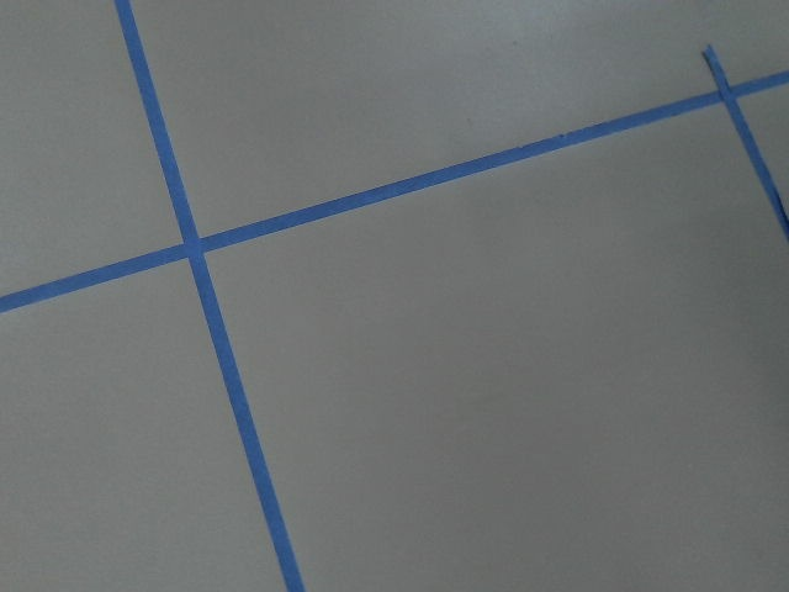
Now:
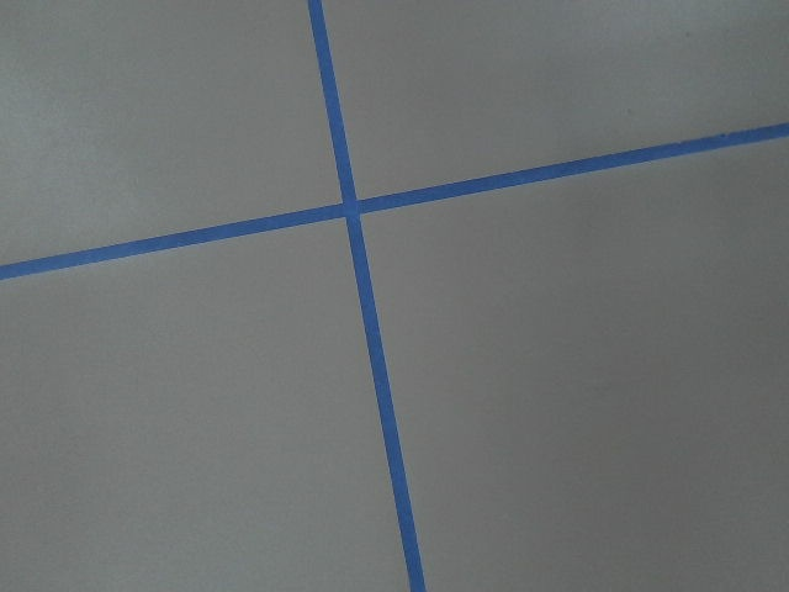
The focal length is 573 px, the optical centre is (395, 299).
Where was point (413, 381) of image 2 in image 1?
[282, 425]
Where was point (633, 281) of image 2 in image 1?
[495, 288]
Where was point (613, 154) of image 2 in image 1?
[459, 164]
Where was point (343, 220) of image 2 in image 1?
[185, 261]
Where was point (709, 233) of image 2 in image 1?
[562, 231]
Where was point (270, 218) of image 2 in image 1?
[103, 269]
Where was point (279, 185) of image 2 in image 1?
[109, 232]
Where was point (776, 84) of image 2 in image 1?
[602, 83]
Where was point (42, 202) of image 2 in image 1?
out of view
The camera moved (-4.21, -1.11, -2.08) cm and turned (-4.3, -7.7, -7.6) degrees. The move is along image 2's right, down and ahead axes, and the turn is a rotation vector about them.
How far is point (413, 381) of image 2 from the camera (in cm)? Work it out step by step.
In image 1: (282, 425)
Lens distortion: small
Corrected for the turn = (282, 425) rotated by (4.3, 7.7, 7.6) degrees = (349, 368)
Shift in x = 349 - 413 = -64 px
Pixels from centre = 349 - 395 = -46 px
Depth = (focal length * move right - pixels from centre * move ahead) / shift = (573 * (-4.21) - (-46) * (-2.08)) / (-64) = (-2412.33 - 95.68) / (-64) = -2508.01 / (-64) = 39.2 cm
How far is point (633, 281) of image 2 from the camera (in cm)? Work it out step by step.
In image 1: (495, 288)
Lens distortion: small
Corrected for the turn = (495, 288) rotated by (4.3, 7.7, 7.6) degrees = (581, 263)
Shift in x = 581 - 633 = -52 px
Pixels from centre = 581 - 395 = 186 px
Depth = (focal length * move right - pixels from centre * move ahead) / shift = (573 * (-4.21) - 186 * (-2.08)) / (-52) = (-2412.33 - (-386.88)) / (-52) = -2025.45 / (-52) = 39.0 cm
